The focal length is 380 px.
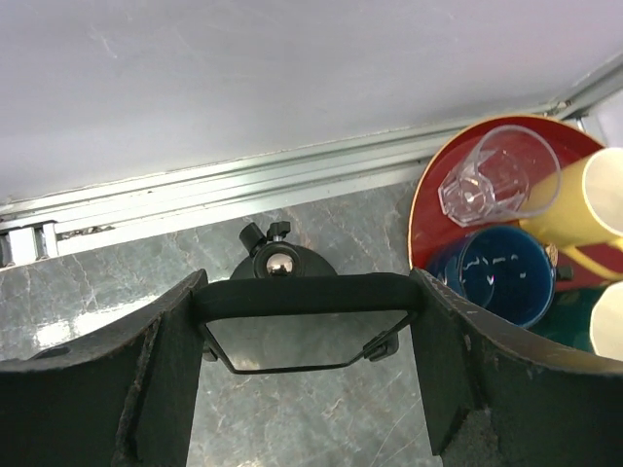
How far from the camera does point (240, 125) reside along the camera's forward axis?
36.0cm

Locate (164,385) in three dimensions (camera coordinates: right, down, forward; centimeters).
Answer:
(-4.1, 4.1, 10.3)

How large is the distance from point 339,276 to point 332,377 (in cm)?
27.5

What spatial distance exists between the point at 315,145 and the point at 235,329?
0.345m

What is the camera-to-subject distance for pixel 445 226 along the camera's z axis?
0.413 metres

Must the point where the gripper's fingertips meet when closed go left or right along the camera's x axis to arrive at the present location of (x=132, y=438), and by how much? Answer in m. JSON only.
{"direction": "left", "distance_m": 0.040}

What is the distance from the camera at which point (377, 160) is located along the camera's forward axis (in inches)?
17.10

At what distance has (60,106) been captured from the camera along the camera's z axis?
0.264 m

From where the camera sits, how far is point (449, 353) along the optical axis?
0.109m

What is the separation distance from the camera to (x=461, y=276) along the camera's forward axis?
1.037 ft

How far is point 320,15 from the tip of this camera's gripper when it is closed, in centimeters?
18.4

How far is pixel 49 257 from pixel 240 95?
0.237 meters

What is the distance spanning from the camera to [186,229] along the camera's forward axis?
1.218ft

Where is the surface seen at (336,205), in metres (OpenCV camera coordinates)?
(0.020, -0.031, 0.400)

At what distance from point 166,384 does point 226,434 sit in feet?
0.918

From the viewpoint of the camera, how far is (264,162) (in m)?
0.422

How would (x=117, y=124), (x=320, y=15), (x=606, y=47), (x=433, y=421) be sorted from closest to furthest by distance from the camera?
(x=433, y=421) → (x=320, y=15) → (x=117, y=124) → (x=606, y=47)

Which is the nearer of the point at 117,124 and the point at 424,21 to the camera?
the point at 424,21

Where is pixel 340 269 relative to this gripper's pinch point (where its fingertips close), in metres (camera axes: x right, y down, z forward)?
(0.025, 0.016, 0.239)

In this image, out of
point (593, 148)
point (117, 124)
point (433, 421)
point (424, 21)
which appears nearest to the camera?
point (433, 421)

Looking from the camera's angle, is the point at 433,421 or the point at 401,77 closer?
the point at 433,421

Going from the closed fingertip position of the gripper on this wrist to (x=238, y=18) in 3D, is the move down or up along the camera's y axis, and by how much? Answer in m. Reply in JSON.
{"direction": "up", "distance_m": 0.148}

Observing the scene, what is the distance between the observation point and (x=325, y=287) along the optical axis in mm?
119

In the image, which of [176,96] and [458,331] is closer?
[458,331]

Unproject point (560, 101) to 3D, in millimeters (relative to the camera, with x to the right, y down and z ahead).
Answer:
(323, -177, 501)

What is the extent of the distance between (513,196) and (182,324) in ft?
1.193

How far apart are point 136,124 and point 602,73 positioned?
511mm
